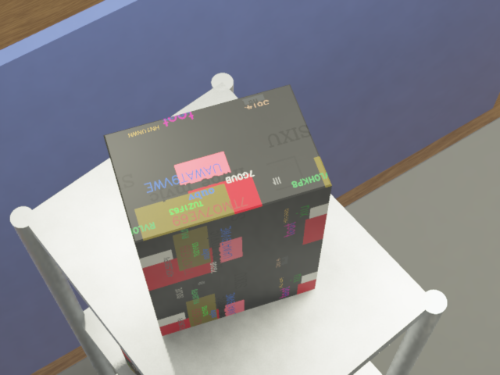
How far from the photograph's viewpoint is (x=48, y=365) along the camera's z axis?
177.9 centimetres

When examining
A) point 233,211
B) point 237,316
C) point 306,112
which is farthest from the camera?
point 306,112

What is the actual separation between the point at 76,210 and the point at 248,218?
0.20m

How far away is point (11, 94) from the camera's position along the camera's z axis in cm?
105.7

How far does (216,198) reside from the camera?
456mm

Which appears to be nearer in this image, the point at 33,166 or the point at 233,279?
the point at 233,279

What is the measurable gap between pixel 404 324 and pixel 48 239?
0.25m

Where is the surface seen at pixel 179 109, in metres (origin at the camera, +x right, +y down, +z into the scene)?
(-0.103, -0.113, 1.295)

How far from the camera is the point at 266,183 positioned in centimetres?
46.0

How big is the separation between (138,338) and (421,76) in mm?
1218

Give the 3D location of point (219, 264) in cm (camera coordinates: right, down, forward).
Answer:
(-1.7, 4.3, 50.3)

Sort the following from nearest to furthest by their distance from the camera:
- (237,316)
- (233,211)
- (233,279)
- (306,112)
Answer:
1. (233,211)
2. (233,279)
3. (237,316)
4. (306,112)

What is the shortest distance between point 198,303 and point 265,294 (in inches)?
1.88

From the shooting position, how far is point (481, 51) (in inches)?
69.04

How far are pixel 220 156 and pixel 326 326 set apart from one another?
0.17 metres

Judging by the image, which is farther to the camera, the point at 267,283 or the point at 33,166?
the point at 33,166

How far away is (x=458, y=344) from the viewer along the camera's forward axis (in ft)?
3.35

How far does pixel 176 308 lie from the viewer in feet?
1.78

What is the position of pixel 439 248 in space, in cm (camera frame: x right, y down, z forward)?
(22.9, 7.3, 107.7)

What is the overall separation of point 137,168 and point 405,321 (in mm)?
221

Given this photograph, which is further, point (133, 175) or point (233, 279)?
point (233, 279)

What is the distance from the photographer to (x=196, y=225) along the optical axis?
1.477 feet

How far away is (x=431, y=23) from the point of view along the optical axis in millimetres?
1533
